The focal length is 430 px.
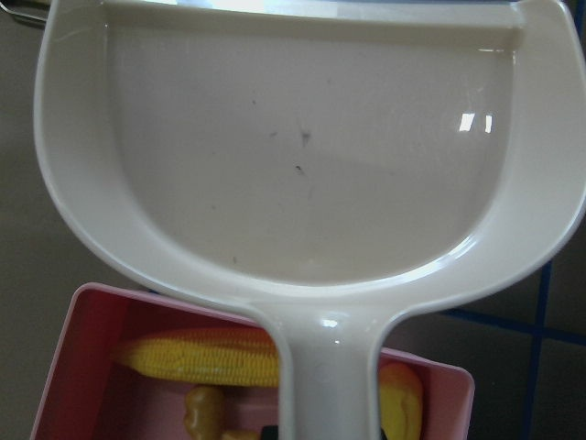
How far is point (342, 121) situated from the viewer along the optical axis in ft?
0.702

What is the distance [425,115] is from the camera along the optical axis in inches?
8.50

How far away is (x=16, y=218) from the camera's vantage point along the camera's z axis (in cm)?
43.2

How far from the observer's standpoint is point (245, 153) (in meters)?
0.211

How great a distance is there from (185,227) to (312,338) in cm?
9.6

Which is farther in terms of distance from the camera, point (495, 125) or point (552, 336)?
point (552, 336)

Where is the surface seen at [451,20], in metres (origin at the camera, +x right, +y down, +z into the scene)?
(0.081, -0.103, 0.216)

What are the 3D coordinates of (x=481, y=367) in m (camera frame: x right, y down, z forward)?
(0.193, 0.148, 0.437)

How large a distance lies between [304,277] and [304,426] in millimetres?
80

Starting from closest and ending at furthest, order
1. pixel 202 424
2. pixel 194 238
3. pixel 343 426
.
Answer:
1. pixel 343 426
2. pixel 194 238
3. pixel 202 424

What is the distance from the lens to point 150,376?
394mm

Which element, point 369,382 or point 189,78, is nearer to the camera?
point 369,382

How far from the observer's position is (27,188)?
1.433 ft

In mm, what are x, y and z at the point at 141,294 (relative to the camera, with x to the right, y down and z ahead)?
(-128, 61, 359)

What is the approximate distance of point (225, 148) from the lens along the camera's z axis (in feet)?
0.695

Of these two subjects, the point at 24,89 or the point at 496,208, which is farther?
the point at 24,89

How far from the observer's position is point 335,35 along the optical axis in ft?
0.716

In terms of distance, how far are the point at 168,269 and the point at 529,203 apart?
0.527 ft

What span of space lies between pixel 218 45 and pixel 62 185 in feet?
0.342

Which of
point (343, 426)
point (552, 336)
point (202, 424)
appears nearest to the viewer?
point (343, 426)

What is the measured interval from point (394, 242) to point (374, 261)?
0.047ft

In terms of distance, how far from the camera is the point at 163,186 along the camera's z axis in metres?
0.207

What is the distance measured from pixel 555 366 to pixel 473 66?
365 millimetres
